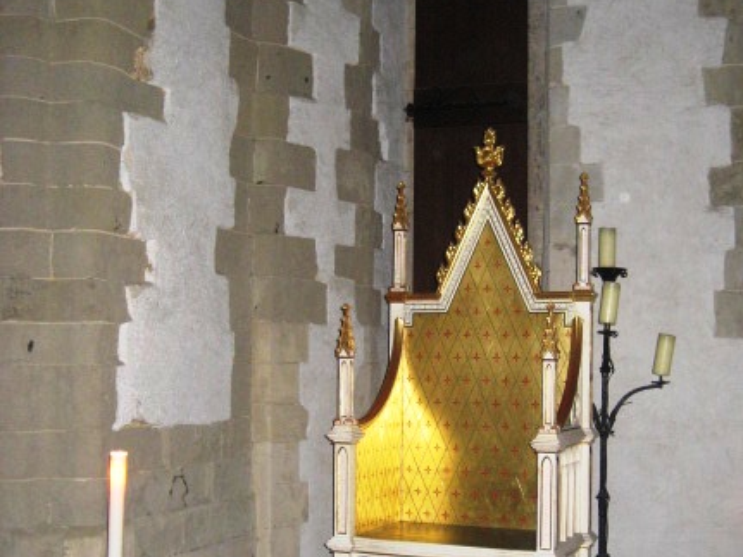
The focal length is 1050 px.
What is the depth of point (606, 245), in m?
4.723
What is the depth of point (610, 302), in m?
4.676
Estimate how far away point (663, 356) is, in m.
4.672
